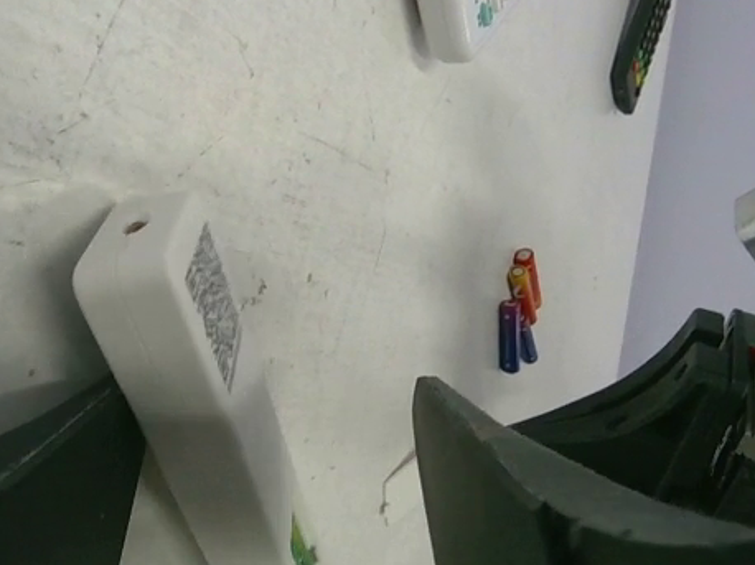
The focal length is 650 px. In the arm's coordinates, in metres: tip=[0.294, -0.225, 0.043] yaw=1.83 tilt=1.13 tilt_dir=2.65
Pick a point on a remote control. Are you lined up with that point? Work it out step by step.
Remote control: at (196, 404)
Spot straight below the gripper: (258, 382)
Offset right in the image ≈ -0.025 m
Offset up in the image ≈ 0.002 m
Image right, in the arm's axes = (cos(yaw), sin(yaw)) = (cos(1.83), sin(1.83)) = (-0.256, 0.967)
Image up, in the arm's axes = (-sin(yaw), cos(yaw)) = (-0.967, -0.256)
Move = offset right × image right + offset up × image up = -0.025 × (-0.256, 0.967) + 0.002 × (-0.967, -0.256) = (0.004, -0.025) m
Goal = tip + move = (0.294, -0.225) + (0.004, -0.025) = (0.298, -0.250) m
Length of the move = √(0.004² + (-0.025)²) = 0.025 m
Lined up (within 0.02 m)? 0.025 ≥ 0.02, so no
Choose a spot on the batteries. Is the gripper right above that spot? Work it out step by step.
Batteries: at (305, 557)
Spot straight below the gripper: (258, 382)
Offset right in the image ≈ 0.021 m
Offset up in the image ≈ -0.054 m
Image right, in the arm's axes = (cos(yaw), sin(yaw)) = (cos(1.83), sin(1.83)) = (-0.256, 0.967)
Image up, in the arm's axes = (-sin(yaw), cos(yaw)) = (-0.967, -0.256)
Move = offset right × image right + offset up × image up = 0.021 × (-0.256, 0.967) + (-0.054) × (-0.967, -0.256) = (0.047, 0.034) m
Goal = tip + move = (0.294, -0.225) + (0.047, 0.034) = (0.341, -0.191) m
Length of the move = √(0.047² + 0.034²) = 0.058 m
Lined up (within 0.02 m)? 0.058 ≥ 0.02, so no
